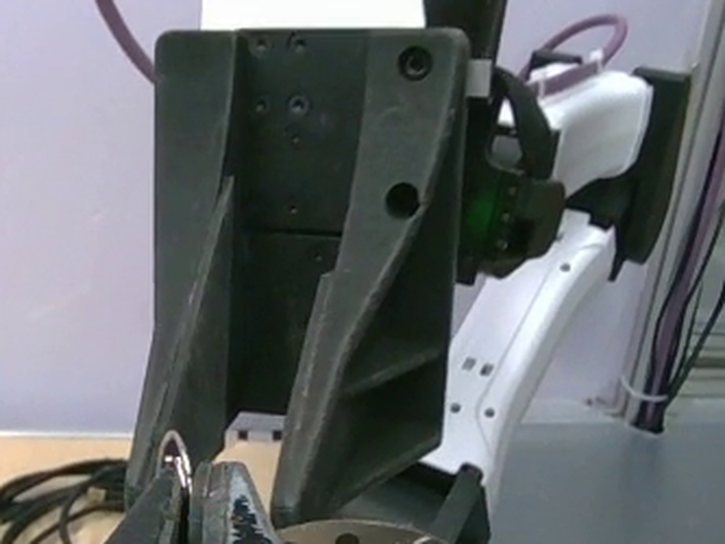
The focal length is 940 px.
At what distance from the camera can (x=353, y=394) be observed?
0.197 m

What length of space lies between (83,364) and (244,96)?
0.600 m

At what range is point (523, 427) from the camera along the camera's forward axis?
807 mm

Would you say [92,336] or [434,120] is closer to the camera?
[434,120]

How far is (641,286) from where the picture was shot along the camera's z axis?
0.801 meters

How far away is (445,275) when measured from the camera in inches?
8.81

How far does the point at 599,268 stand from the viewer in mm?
573

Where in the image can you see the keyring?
[173,447]

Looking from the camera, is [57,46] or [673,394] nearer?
[57,46]

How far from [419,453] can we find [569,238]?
0.358 metres

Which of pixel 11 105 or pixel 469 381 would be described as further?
pixel 11 105

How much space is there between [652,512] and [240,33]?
600 mm

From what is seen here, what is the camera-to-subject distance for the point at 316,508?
180 mm

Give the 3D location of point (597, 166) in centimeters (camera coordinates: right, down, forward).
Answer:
(12.0, -5.4, 50.6)

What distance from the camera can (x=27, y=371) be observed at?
77.2 cm

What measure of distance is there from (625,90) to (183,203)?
0.368 meters

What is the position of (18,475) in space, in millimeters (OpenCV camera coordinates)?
(-265, 157, 689)

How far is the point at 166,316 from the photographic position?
19.6 cm
